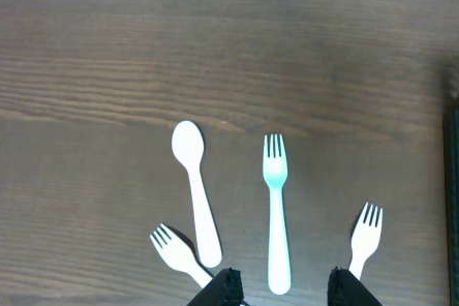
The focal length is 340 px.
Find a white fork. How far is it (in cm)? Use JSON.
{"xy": [176, 253], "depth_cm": 33.8}
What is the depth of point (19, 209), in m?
0.363
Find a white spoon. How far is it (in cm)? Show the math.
Location: (187, 135)
Endpoints: (183, 121), (208, 267)
Span in the image = sqrt((208 - 183)^2 + (267 - 121)^2) = 148 px
True span: about 15.9 cm
Depth = focal length * true span / span in the image = 340 * 15.9 / 148 = 36.5 cm
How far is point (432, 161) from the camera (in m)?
0.353
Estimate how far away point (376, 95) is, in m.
0.372
